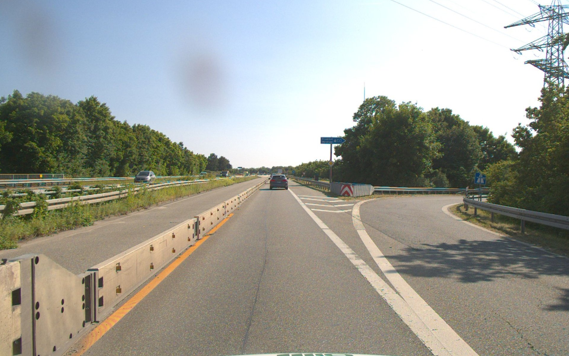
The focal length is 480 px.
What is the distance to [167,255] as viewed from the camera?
8.07 m

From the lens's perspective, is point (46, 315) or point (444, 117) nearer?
point (46, 315)

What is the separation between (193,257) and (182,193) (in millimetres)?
23116

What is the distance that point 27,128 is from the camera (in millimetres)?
49082

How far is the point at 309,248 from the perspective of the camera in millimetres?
10212

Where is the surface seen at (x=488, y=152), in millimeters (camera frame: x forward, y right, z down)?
(78839, 33645, -4033)

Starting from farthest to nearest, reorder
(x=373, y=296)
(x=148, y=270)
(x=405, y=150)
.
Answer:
(x=405, y=150) > (x=148, y=270) > (x=373, y=296)

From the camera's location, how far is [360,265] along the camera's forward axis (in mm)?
8338

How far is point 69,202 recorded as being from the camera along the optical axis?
51.5 feet

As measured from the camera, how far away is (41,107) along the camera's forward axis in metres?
49.4

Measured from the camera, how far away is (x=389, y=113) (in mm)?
58102

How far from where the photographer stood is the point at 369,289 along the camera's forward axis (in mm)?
6619

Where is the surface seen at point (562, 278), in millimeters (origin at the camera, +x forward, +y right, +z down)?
(7669, 4460, 1533)

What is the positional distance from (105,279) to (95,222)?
36.6ft

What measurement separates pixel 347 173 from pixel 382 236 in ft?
171

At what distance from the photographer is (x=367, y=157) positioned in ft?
200

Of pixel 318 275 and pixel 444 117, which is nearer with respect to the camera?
pixel 318 275

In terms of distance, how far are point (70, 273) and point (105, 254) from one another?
536cm

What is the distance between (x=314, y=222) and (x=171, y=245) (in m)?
8.03

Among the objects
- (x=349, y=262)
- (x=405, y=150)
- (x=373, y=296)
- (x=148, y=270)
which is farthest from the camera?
(x=405, y=150)

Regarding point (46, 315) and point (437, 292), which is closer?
point (46, 315)

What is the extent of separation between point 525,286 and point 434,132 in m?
54.0

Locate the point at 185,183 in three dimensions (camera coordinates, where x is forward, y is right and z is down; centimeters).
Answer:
(3851, -789, 46)
